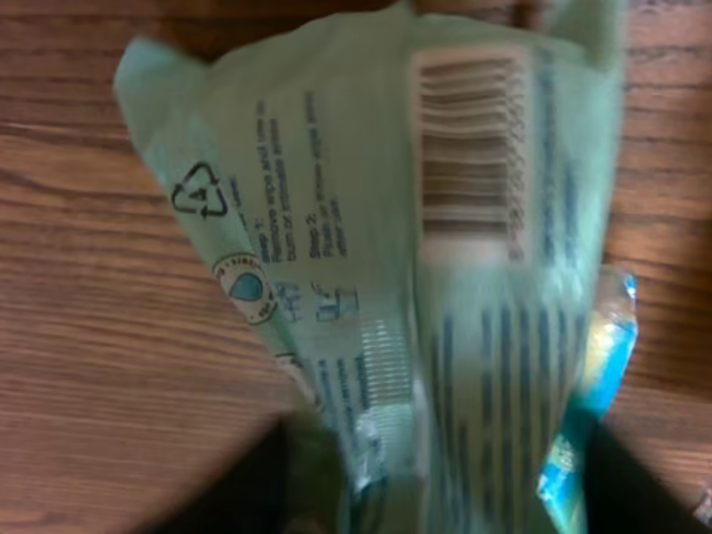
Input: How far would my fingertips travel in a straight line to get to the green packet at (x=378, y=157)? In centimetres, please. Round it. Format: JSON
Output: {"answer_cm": 6}
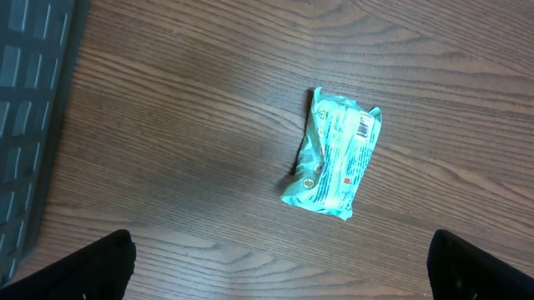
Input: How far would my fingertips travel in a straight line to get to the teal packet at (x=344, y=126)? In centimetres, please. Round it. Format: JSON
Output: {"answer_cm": 20}
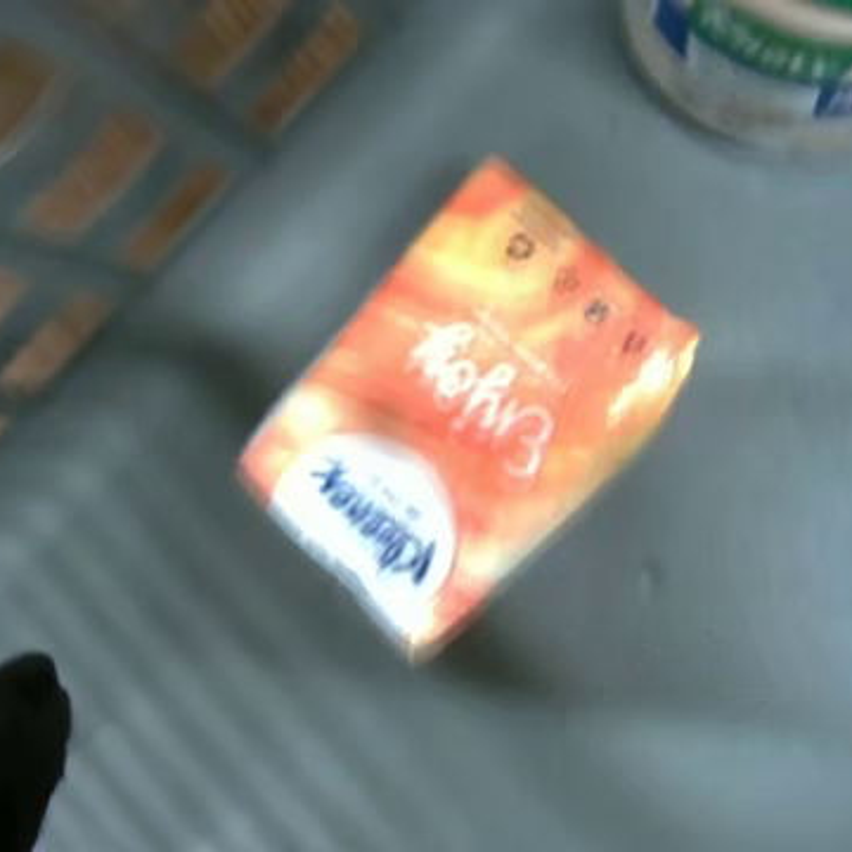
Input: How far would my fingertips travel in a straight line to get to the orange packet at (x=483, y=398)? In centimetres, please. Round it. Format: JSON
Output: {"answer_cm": 6}
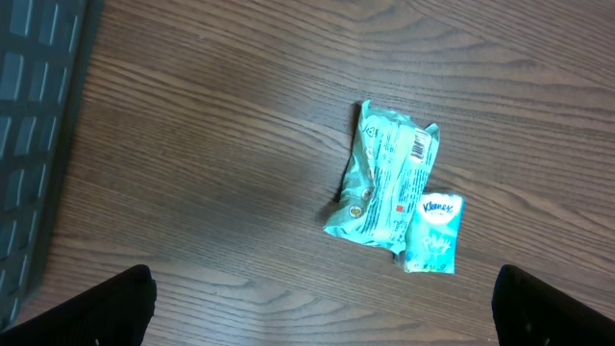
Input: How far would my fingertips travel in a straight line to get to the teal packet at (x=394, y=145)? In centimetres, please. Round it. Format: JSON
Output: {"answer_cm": 20}
